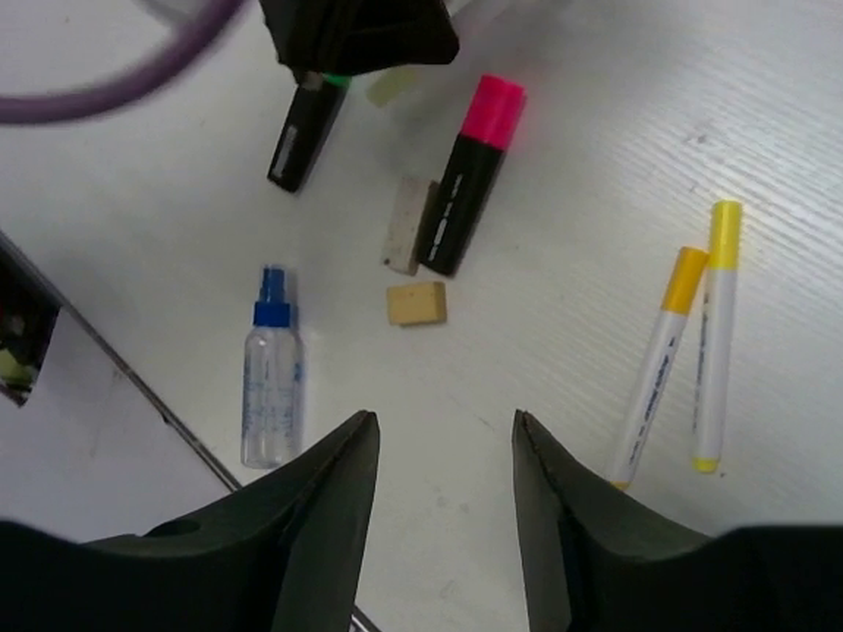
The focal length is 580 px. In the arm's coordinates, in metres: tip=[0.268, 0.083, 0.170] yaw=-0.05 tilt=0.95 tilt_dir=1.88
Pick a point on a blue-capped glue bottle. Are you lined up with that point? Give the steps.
Blue-capped glue bottle: at (271, 345)
Spot straight below the gripper: (598, 388)
Gap right in the picture ~ -0.201 m
Gap up in the picture ~ 0.021 m
Picture right, in the arm's axes = (cos(yaw), sin(yaw)) = (cos(-0.05), sin(-0.05)) = (0.999, -0.050)
Picture up, in the arm's axes = (-sin(yaw), cos(yaw)) = (0.050, 0.999)
Move = gap right * picture right + gap up * picture up = -0.201 * (0.999, -0.050) + 0.021 * (0.050, 0.999) = (-0.200, 0.031) m
New position = tip + move = (0.268, 0.083) + (-0.200, 0.031) = (0.068, 0.114) m
Length of the move = sqrt((-0.200)**2 + 0.031**2) = 0.202 m
Lined up (within 0.02 m)? 0.202 >= 0.02, so no
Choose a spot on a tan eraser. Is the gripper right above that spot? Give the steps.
Tan eraser: at (415, 304)
Spot straight below the gripper: (598, 388)
Gap right in the picture ~ -0.100 m
Gap up in the picture ~ 0.044 m
Picture right, in the arm's axes = (cos(yaw), sin(yaw)) = (cos(-0.05), sin(-0.05)) = (0.999, -0.050)
Picture up, in the arm's axes = (-sin(yaw), cos(yaw)) = (0.050, 0.999)
Move = gap right * picture right + gap up * picture up = -0.100 * (0.999, -0.050) + 0.044 * (0.050, 0.999) = (-0.098, 0.049) m
New position = tip + move = (0.268, 0.083) + (-0.098, 0.049) = (0.170, 0.132) m
Length of the move = sqrt((-0.098)**2 + 0.049**2) = 0.110 m
Lined up (within 0.02 m)? 0.110 >= 0.02, so no
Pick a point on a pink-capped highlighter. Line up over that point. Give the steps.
Pink-capped highlighter: at (493, 116)
Spot straight below the gripper: (598, 388)
Gap right in the picture ~ -0.051 m
Gap up in the picture ~ 0.140 m
Picture right, in the arm's axes = (cos(yaw), sin(yaw)) = (cos(-0.05), sin(-0.05)) = (0.999, -0.050)
Picture up, in the arm's axes = (-sin(yaw), cos(yaw)) = (0.050, 0.999)
Move = gap right * picture right + gap up * picture up = -0.051 * (0.999, -0.050) + 0.140 * (0.050, 0.999) = (-0.044, 0.142) m
New position = tip + move = (0.268, 0.083) + (-0.044, 0.142) = (0.224, 0.225) m
Length of the move = sqrt((-0.044)**2 + 0.142**2) = 0.149 m
Lined up before moving (within 0.02 m)? 0.149 >= 0.02, so no
